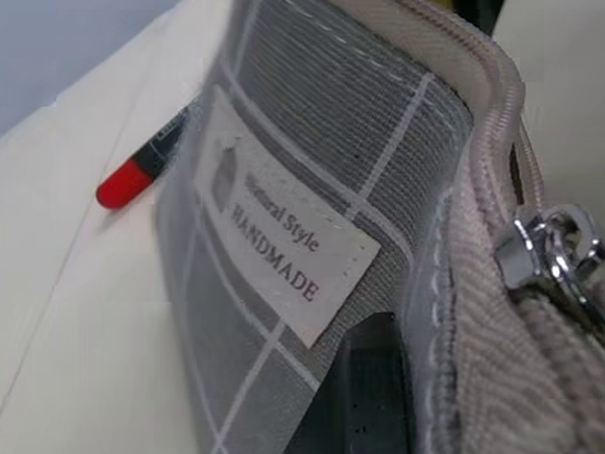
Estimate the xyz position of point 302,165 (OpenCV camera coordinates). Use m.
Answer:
(0.000, -0.013, 0.129)

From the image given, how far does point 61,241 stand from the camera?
38.2cm

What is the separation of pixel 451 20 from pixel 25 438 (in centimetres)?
23.9

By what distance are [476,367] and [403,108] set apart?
57mm

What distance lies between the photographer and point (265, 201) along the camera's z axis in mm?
141

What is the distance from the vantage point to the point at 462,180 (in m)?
0.08

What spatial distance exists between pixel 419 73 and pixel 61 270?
0.30 meters

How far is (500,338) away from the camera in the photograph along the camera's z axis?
5.9 cm

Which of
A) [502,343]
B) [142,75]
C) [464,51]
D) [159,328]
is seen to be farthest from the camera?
[142,75]

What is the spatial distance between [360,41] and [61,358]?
8.79 inches

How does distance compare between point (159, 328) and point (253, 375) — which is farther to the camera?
point (159, 328)

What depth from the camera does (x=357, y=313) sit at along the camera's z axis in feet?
0.35

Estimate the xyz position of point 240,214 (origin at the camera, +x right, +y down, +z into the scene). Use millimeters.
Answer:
(-15, -3, 152)

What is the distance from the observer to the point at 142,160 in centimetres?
34.6

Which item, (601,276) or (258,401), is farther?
(258,401)

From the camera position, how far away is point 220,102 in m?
0.16

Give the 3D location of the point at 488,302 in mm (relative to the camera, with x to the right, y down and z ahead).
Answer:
(20, 8, 62)

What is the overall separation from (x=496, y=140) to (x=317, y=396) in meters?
0.04

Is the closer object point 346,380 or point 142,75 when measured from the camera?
point 346,380

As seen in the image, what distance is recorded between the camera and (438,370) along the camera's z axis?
2.43 inches

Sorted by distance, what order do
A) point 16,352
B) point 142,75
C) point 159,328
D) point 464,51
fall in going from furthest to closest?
point 142,75 > point 16,352 > point 159,328 > point 464,51

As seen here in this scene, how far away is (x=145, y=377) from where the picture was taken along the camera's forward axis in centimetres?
22.0

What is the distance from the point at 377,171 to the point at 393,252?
0.055 feet
